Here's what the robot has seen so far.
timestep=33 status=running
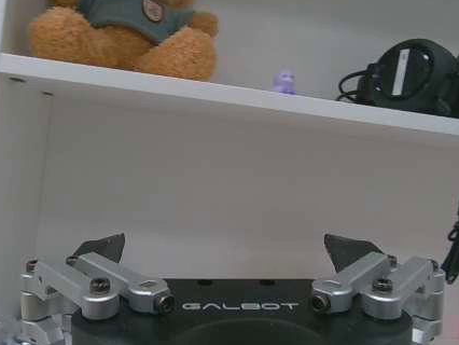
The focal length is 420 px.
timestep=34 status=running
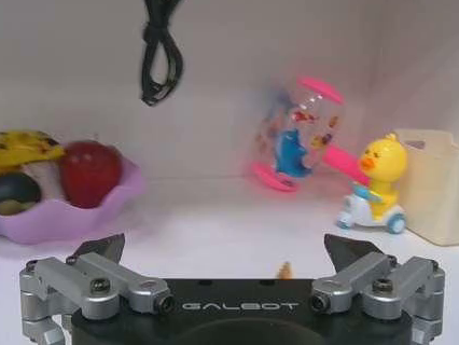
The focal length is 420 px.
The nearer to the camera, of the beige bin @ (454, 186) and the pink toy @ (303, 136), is the beige bin.
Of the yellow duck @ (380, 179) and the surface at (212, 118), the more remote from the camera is the surface at (212, 118).
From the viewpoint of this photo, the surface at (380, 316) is 5 inches away.
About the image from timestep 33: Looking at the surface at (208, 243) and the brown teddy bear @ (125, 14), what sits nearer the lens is the brown teddy bear @ (125, 14).
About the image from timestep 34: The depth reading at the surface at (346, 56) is 28 inches.
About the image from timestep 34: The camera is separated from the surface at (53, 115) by 22 inches.
